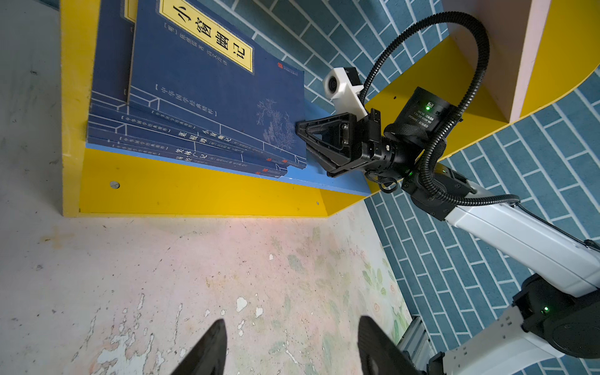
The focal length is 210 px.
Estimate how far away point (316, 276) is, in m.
0.48
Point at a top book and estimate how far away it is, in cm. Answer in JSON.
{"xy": [205, 76], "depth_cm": 19.5}
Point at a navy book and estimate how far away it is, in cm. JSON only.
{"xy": [109, 106], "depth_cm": 14.3}
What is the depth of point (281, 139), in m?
0.25
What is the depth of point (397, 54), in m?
0.63
